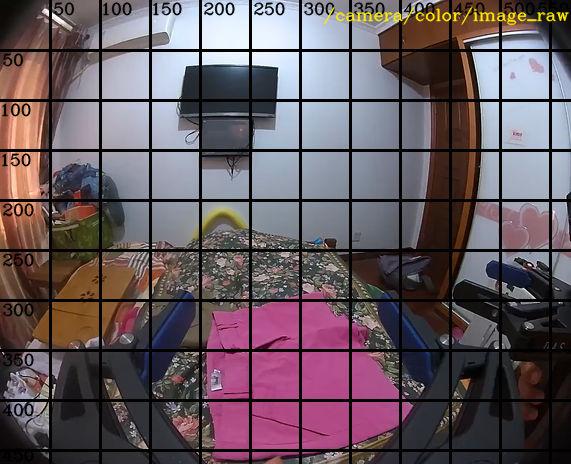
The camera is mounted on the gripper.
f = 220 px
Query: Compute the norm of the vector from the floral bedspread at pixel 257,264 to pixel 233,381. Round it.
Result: 21 inches
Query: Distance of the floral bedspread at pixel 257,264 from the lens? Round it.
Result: 32 inches
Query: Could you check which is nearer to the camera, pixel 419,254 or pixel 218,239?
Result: pixel 218,239
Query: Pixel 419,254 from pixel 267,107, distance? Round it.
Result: 87 inches
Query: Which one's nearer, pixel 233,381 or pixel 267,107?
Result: pixel 233,381
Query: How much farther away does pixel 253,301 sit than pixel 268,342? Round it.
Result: 7 inches
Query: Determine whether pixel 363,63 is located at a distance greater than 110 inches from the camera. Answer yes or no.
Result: no
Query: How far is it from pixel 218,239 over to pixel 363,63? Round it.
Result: 80 inches
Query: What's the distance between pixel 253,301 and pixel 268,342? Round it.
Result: 8 inches
